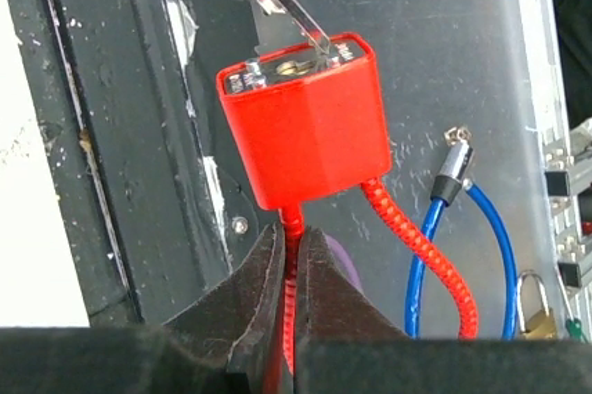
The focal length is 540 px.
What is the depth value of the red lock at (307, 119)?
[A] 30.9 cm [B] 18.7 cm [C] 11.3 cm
C
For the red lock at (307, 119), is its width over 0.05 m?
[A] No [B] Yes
A
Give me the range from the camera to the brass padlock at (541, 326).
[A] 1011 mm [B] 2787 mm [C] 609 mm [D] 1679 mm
C
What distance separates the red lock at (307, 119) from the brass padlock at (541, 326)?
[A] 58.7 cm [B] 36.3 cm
A
